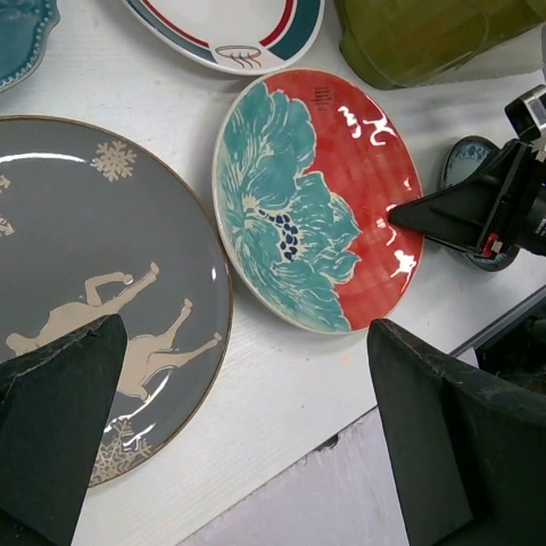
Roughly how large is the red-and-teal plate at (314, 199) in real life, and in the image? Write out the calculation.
Real size ≈ 21.1 cm
Edges: (314, 70), (320, 332)
Size in the image = √((320 − 314)² + (332 − 70)²) = 262 px
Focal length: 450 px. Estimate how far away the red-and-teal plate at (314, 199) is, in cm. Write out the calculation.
Distance = focal length × real size ÷ size in the image = 450 × 21.1 ÷ 262 = 36.2 cm
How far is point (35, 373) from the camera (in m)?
0.095
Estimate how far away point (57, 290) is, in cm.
26.7
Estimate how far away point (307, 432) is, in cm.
36.1
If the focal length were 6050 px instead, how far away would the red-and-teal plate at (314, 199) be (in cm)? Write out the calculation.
Distance = focal length × real size ÷ size in the image = 6050 × 21.1 ÷ 262 = 487.2 cm
